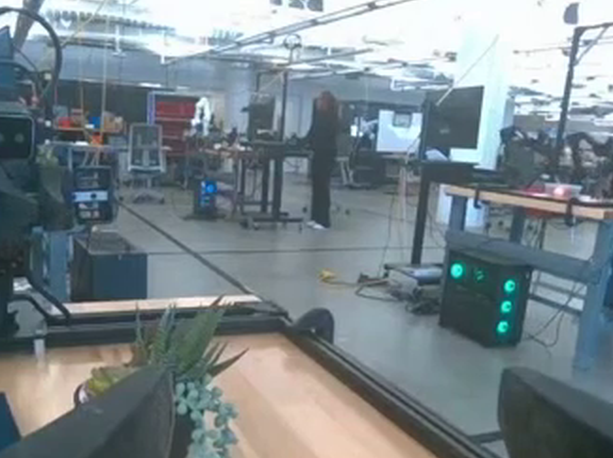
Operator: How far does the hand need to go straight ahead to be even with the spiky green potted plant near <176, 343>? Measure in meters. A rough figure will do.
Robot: 0.34 m.
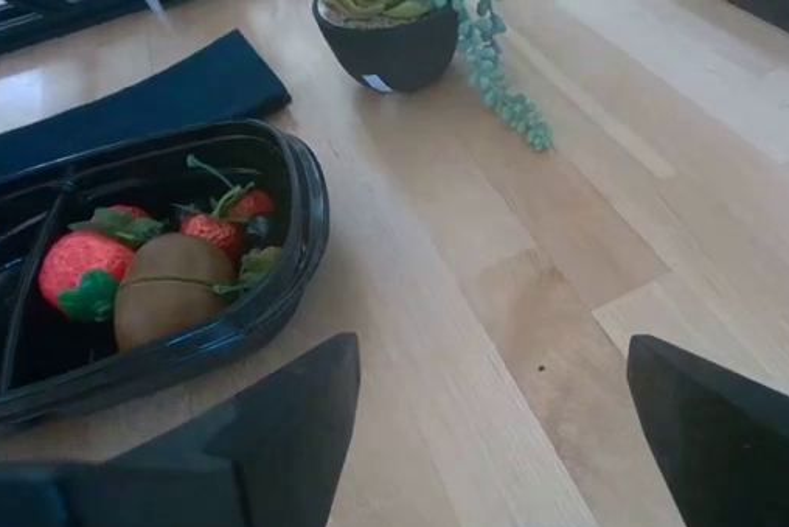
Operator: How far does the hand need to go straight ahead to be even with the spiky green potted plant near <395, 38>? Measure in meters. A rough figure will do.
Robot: 0.24 m.
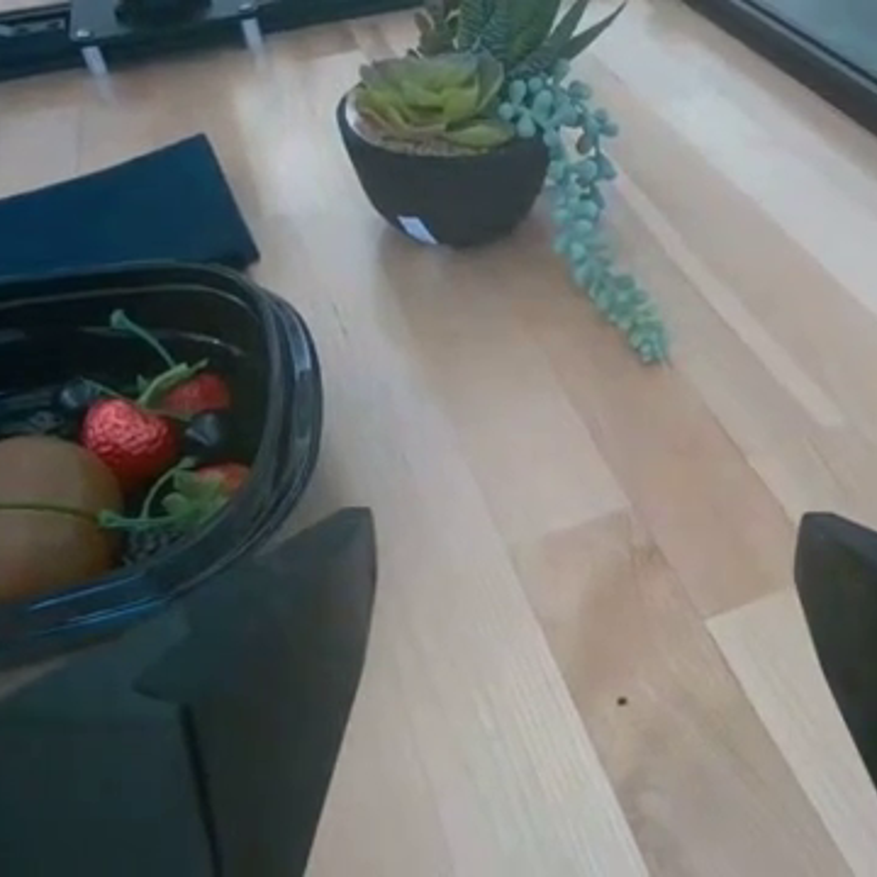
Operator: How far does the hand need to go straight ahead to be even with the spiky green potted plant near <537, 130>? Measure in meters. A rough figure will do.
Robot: 0.26 m.
